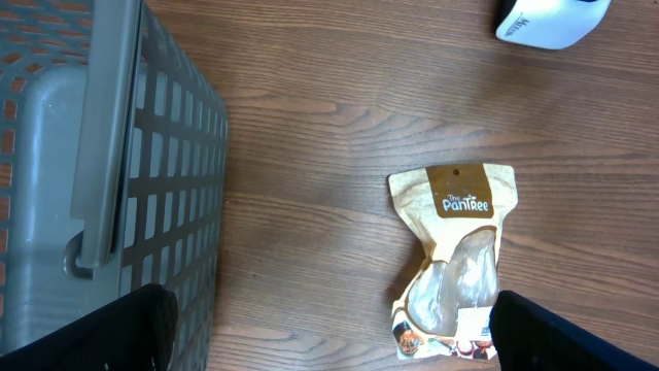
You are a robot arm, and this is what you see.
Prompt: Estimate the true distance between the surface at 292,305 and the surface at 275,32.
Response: roughly 0.338 m

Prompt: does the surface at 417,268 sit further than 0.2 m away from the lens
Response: yes

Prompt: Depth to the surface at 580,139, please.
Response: roughly 0.402 m

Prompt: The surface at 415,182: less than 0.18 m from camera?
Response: no

